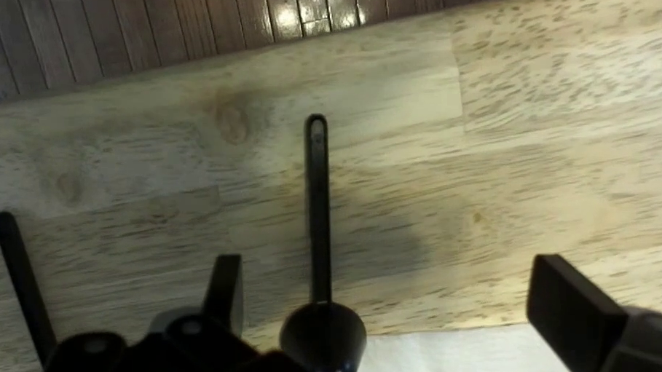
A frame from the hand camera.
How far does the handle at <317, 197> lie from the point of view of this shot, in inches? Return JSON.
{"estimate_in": 8.3}
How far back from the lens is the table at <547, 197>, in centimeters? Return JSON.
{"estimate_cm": 22.7}
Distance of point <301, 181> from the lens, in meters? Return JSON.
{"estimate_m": 0.210}
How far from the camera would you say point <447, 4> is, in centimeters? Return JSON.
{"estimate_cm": 110.4}
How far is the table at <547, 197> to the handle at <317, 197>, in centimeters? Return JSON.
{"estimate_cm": 9.4}
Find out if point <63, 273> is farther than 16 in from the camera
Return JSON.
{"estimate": false}
